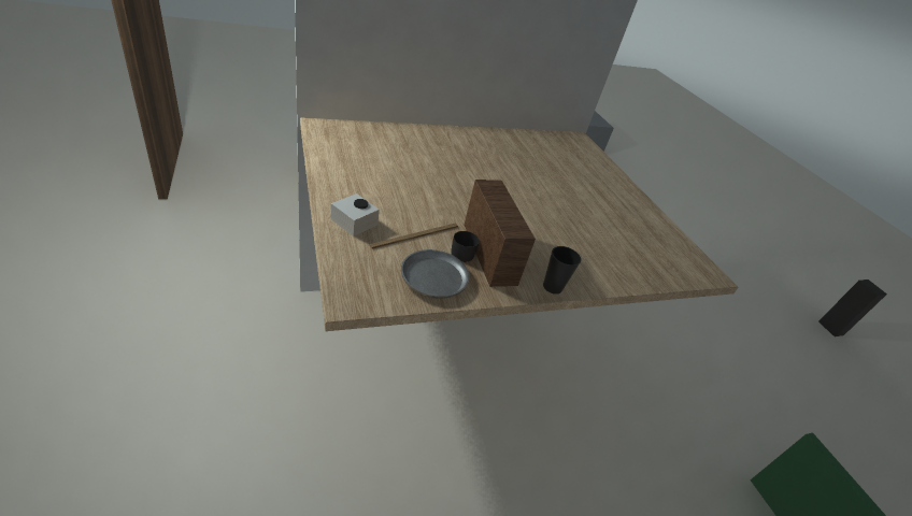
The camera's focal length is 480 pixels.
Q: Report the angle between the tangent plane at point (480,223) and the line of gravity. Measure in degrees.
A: 0
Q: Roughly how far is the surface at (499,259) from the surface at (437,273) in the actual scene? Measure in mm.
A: 162
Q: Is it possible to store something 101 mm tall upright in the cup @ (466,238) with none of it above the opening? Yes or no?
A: no
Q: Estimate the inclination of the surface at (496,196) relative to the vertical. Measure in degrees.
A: 90
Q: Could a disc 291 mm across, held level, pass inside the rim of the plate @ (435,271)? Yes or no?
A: no
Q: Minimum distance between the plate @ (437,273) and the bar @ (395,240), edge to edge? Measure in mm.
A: 71
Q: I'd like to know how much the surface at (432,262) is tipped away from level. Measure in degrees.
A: 2
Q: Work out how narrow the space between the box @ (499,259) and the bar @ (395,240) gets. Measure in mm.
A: 21
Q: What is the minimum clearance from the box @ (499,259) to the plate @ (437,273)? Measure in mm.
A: 50
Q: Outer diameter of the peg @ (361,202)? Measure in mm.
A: 37
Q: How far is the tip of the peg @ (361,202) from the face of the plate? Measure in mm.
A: 7
